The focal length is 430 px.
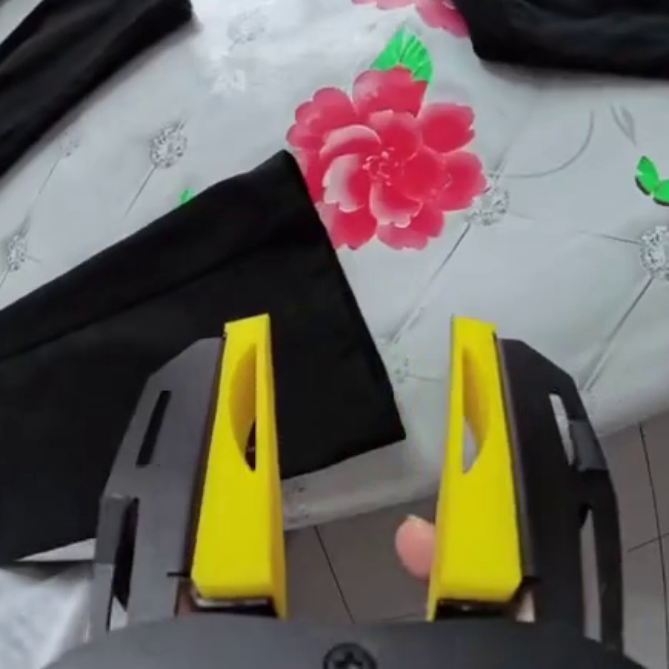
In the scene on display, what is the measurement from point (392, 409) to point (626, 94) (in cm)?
28.3

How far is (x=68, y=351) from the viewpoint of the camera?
0.346 meters

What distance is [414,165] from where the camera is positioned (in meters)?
0.283

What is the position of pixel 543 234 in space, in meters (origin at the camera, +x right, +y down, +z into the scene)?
(0.136, -0.065, 0.258)

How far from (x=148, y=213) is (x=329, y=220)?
0.517 ft

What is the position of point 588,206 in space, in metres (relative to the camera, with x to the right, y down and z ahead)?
(0.168, -0.084, 0.250)

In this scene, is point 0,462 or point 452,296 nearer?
point 452,296

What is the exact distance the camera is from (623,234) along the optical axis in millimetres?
243

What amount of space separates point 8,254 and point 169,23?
0.935ft

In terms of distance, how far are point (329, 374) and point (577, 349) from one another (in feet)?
0.537

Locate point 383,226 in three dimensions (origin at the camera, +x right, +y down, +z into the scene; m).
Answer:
(0.033, -0.073, 0.287)

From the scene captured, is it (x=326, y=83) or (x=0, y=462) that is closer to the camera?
(x=326, y=83)

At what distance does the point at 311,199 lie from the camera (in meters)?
0.301

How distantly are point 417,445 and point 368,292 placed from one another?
105 millimetres

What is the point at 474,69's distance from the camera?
10.68 inches

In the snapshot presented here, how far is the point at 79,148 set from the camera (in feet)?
1.172

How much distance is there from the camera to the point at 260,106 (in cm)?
31.1

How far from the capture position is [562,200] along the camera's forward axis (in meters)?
0.255

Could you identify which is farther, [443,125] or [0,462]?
[0,462]

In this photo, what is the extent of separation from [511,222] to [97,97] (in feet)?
1.297

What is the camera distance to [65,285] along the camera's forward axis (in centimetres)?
34.4
